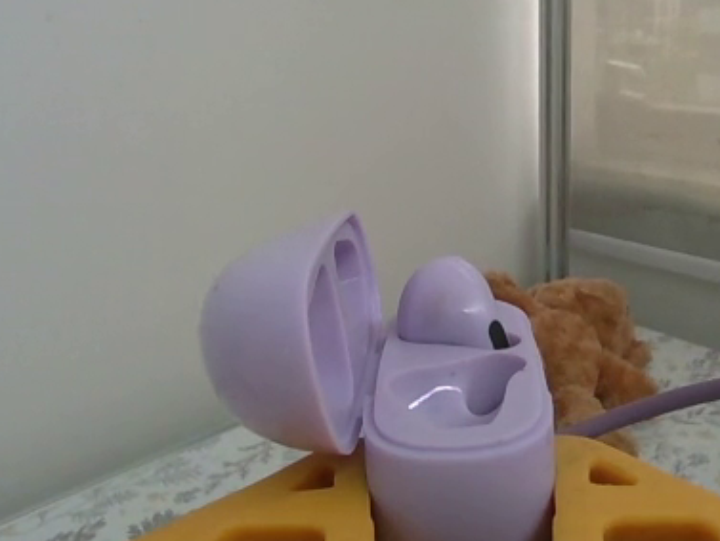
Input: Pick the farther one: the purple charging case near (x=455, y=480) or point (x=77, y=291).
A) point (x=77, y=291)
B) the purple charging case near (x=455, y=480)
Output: A
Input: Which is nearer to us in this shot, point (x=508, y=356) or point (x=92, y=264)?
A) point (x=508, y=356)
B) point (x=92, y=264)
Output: A
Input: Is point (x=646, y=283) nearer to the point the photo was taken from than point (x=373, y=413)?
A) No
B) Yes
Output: A
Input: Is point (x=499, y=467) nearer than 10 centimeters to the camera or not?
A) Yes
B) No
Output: A
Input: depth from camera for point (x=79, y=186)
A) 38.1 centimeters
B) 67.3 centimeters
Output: B
